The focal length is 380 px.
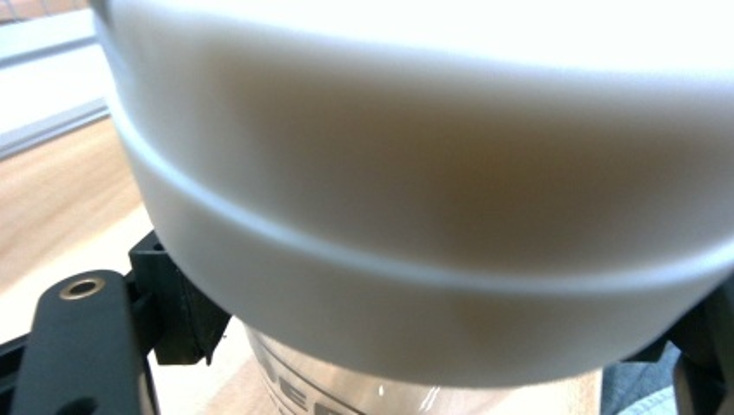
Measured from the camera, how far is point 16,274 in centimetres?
16.4

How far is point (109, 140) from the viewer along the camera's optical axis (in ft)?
0.778

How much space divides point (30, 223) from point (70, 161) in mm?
51

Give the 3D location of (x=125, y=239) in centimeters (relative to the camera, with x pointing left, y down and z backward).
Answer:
(11.9, 1.6, -18.3)

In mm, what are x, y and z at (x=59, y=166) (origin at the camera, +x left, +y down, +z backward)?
(177, -24, -215)

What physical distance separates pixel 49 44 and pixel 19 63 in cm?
3.6

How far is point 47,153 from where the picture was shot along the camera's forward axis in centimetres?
22.2

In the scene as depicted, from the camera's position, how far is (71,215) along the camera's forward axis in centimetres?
19.1

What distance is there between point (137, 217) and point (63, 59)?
173 mm

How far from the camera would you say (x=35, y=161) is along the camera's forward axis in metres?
0.216

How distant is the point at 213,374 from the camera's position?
143 mm

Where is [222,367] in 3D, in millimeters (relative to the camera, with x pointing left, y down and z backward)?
(56, 62, -145)

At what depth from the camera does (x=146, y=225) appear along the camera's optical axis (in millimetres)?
191

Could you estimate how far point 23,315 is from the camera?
0.496 ft

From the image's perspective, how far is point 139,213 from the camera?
0.643 feet
